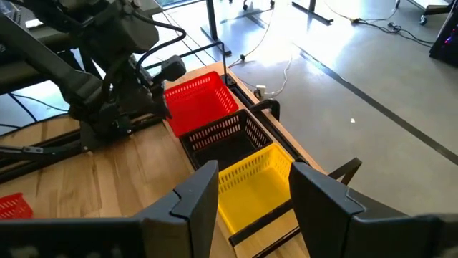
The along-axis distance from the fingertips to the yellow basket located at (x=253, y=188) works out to 28.9 centimeters.
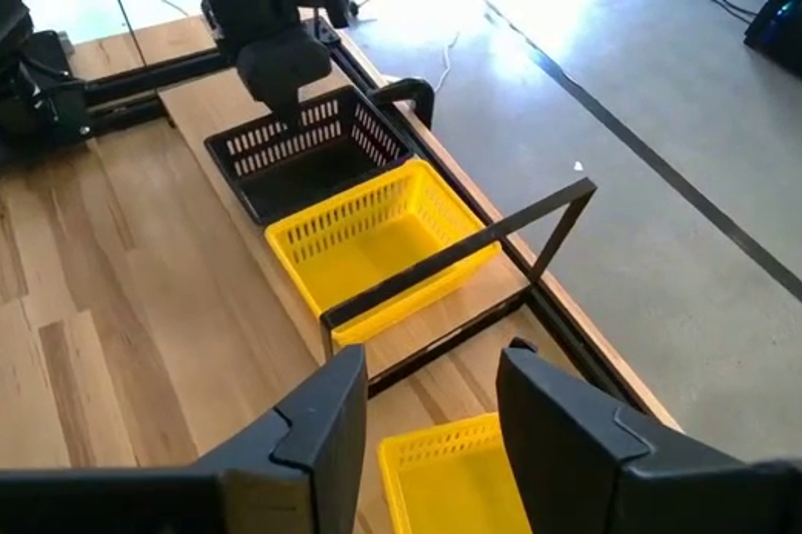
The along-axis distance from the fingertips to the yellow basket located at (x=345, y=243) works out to 35.2 centimeters.
